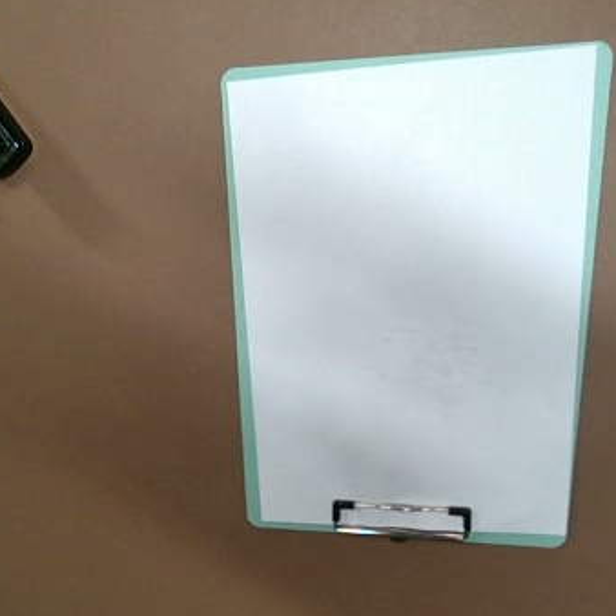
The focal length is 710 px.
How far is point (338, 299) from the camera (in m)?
0.457
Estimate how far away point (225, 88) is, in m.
0.433
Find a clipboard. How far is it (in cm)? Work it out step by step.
Position in the image: (412, 194)
Edges: (417, 57), (417, 534)
Size in pixels = 534 - 57 = 477 px
Real size ≈ 30.3 cm
Depth = focal length × real size / size in pixels = 710 × 30.3 / 477 = 45.1 cm
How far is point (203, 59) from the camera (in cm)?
43.2
